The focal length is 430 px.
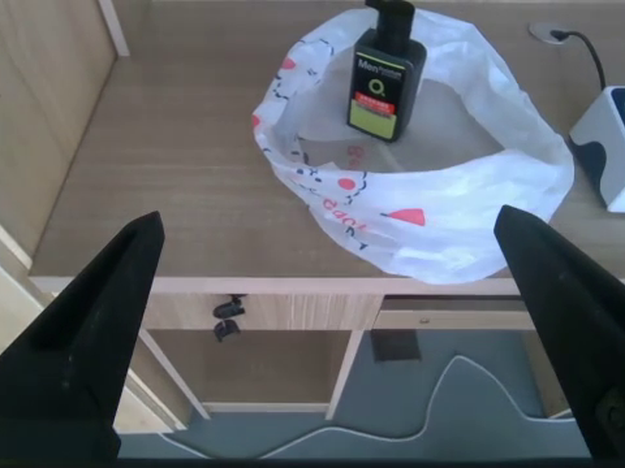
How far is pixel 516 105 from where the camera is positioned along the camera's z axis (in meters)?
0.444

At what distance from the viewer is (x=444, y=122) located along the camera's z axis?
0.487m

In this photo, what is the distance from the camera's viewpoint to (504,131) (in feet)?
1.483

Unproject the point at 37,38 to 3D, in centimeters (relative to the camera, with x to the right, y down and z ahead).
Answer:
(-25.0, -17.8, 37.6)

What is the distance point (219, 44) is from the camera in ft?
1.892

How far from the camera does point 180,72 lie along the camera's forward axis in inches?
21.01

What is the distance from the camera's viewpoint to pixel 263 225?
0.403 meters

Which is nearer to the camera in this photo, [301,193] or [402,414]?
[301,193]

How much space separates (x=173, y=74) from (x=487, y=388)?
0.957 meters

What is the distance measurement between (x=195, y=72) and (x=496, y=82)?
350mm

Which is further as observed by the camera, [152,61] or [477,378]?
[477,378]

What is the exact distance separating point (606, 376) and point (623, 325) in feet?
0.036

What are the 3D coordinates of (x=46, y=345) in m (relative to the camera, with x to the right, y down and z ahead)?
(-0.052, 0.022, 0.079)

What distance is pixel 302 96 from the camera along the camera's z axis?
0.376m

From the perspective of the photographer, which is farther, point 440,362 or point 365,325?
point 440,362

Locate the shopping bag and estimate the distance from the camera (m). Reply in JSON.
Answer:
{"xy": [418, 194], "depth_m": 0.285}

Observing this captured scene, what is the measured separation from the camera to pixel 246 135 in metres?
0.473

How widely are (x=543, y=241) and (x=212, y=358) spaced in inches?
34.35
